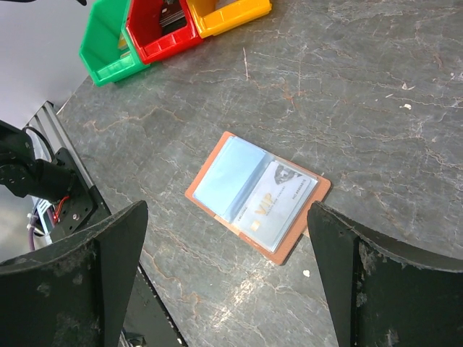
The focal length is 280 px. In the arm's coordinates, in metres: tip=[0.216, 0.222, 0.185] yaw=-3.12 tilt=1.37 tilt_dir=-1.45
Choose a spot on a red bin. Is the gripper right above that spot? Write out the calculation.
Red bin: pixel (155, 47)
Where the gripper would land: (301, 258)
Error right in the image ≈ -0.195 m
Error up in the image ≈ 0.360 m
Image right, in the arm's axes = (cos(yaw), sin(yaw)) = (cos(-3.12), sin(-3.12)) = (-1.000, -0.022)
Image up, in the arm's axes = (-sin(yaw), cos(yaw)) = (0.022, -1.000)
Move = error right × image right + error up × image up = -0.195 × (-1.000, -0.022) + 0.360 × (0.022, -1.000) = (0.203, -0.356) m
Goal = tip + move = (0.216, 0.222) + (0.203, -0.356) = (0.419, -0.134) m
Distance to move = √(0.203² + (-0.356)²) = 0.410 m
Lined up (within 0.02 m)? 0.410 ≥ 0.02, so no
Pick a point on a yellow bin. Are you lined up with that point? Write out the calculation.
Yellow bin: pixel (211, 21)
Where the gripper would land: (301, 258)
Error right in the image ≈ -0.083 m
Error up in the image ≈ 0.356 m
Image right, in the arm's axes = (cos(yaw), sin(yaw)) = (cos(-3.12), sin(-3.12)) = (-1.000, -0.022)
Image up, in the arm's axes = (-sin(yaw), cos(yaw)) = (0.022, -1.000)
Move = error right × image right + error up × image up = -0.083 × (-1.000, -0.022) + 0.356 × (0.022, -1.000) = (0.091, -0.354) m
Goal = tip + move = (0.216, 0.222) + (0.091, -0.354) = (0.307, -0.132) m
Distance to move = √(0.091² + (-0.354)²) = 0.366 m
Lined up (within 0.02 m)? 0.366 ≥ 0.02, so no
